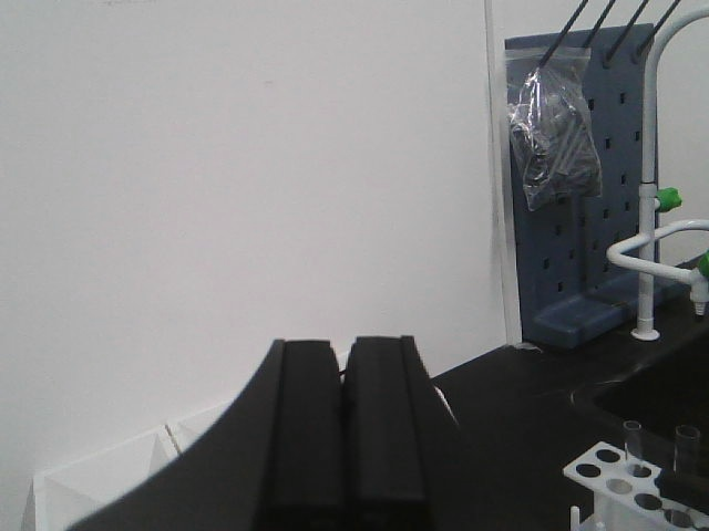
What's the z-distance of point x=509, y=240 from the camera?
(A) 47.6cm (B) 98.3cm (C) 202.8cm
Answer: (B) 98.3cm
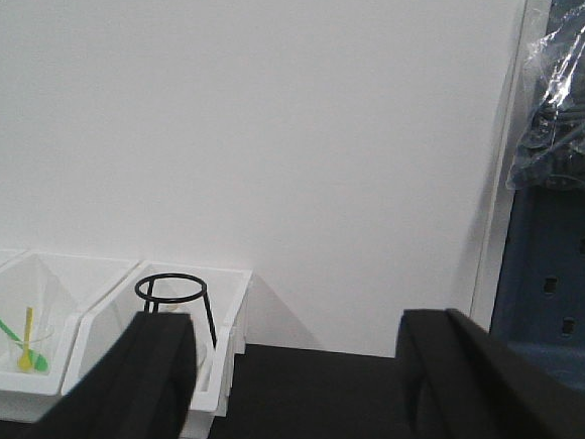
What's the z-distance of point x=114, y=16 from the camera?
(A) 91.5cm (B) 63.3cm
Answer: (B) 63.3cm
